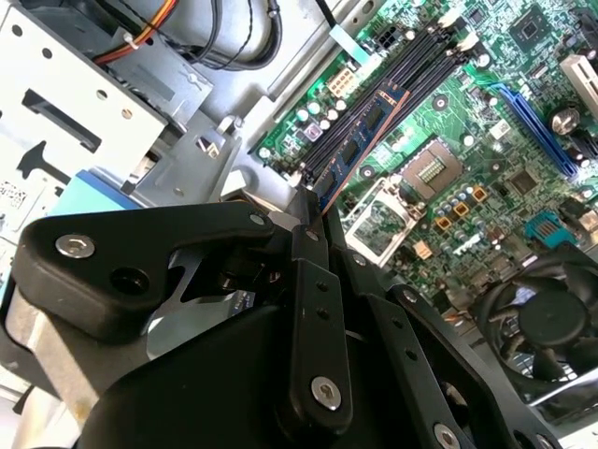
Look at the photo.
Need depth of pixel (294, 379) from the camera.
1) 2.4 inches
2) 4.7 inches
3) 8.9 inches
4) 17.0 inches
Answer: 1)
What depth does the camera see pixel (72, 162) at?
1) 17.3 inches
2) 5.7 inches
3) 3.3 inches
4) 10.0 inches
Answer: 2)
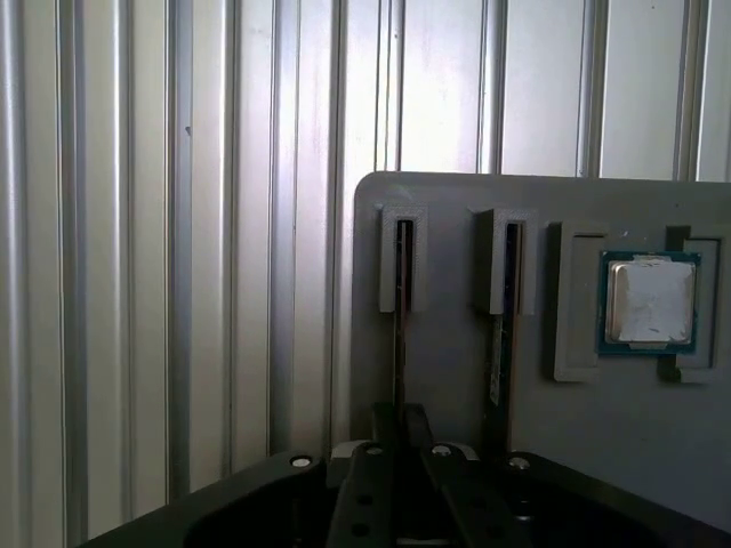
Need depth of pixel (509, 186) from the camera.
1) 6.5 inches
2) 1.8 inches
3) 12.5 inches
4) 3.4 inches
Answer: 1)
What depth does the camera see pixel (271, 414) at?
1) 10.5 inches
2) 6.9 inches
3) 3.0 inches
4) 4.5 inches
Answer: 2)
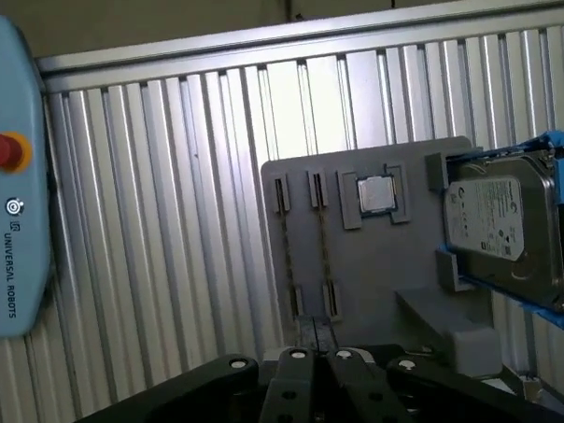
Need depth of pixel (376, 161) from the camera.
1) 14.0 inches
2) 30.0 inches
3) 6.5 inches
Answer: 1)
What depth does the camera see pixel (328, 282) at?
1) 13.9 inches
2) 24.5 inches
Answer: 1)
